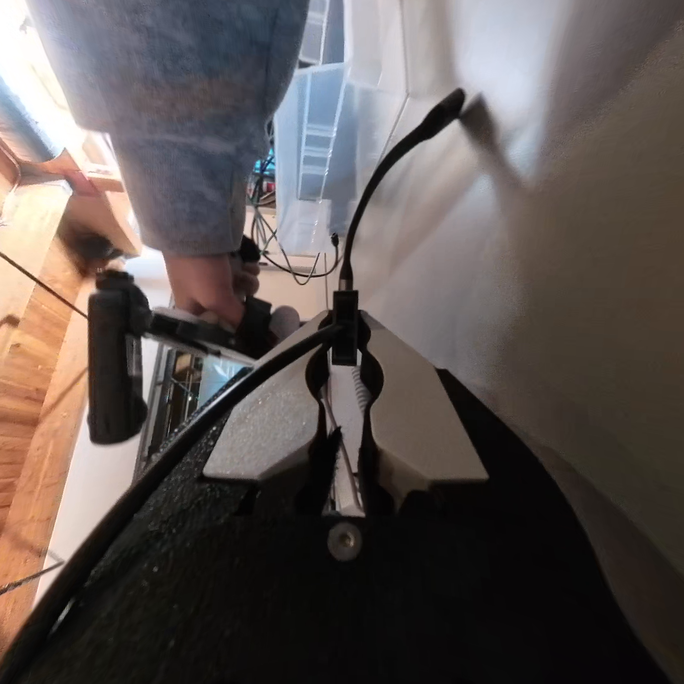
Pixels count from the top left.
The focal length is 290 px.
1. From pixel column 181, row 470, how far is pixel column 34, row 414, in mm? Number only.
4603
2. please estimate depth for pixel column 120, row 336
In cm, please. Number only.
20.5
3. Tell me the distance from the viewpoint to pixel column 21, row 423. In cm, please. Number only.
298.7
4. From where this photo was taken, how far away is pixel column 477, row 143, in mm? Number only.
143
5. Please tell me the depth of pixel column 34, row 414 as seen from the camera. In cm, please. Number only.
314.5
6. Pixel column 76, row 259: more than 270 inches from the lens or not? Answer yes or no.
No
